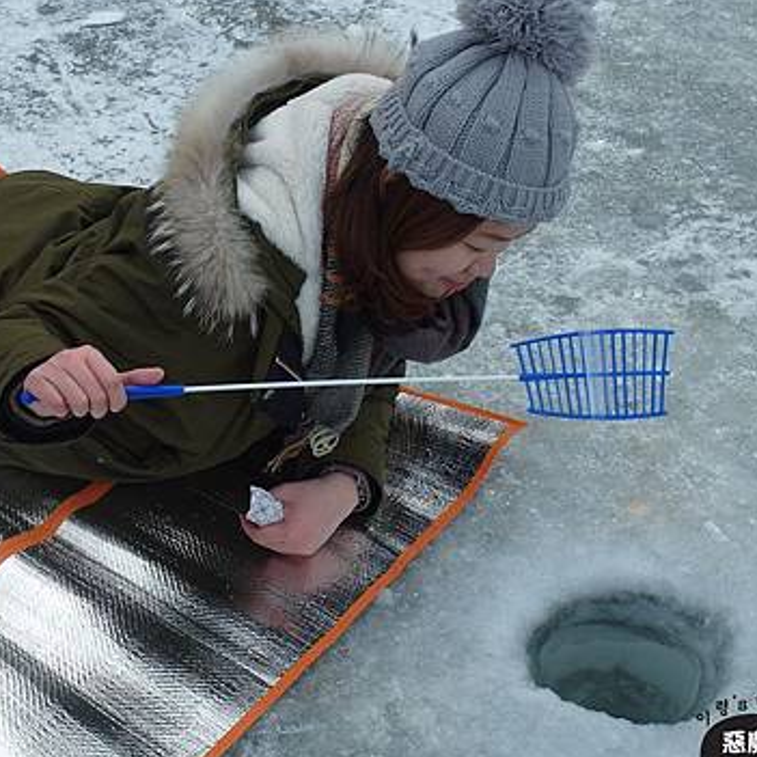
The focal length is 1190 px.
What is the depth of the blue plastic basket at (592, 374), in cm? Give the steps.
Edges: (518, 374), (669, 374)
True span ≈ 19.7 cm
Span in the image = 669 - 518 = 151 px
Distance = focal length × true span / span in the image = 1190 × 19.7 / 151 = 155.3 cm
